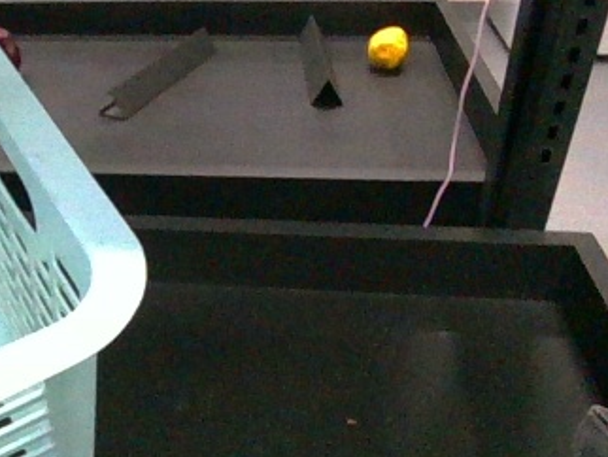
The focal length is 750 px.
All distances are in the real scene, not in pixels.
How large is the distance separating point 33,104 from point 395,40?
113.9cm

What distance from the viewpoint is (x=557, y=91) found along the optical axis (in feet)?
2.45

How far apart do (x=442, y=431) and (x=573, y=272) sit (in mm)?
231

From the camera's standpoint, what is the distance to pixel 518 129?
0.79m

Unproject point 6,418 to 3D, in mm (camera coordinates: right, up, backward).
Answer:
(-100, -64, -241)

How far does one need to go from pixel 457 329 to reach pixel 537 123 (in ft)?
0.70

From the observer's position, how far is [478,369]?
726 millimetres

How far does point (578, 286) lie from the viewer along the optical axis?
30.12 inches

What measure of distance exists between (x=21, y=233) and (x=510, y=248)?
582mm

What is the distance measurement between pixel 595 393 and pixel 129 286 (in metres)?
0.58

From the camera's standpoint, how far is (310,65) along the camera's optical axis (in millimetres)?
1348

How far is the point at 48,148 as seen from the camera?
0.900ft

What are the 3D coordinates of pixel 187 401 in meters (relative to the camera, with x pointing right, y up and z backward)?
(-0.104, -0.154, -0.659)

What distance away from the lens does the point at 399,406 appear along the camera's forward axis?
67.6cm

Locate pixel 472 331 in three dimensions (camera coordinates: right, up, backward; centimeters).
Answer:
(16.7, -10.4, -77.5)

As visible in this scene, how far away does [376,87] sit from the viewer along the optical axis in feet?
4.27

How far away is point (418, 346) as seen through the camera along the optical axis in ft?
2.46
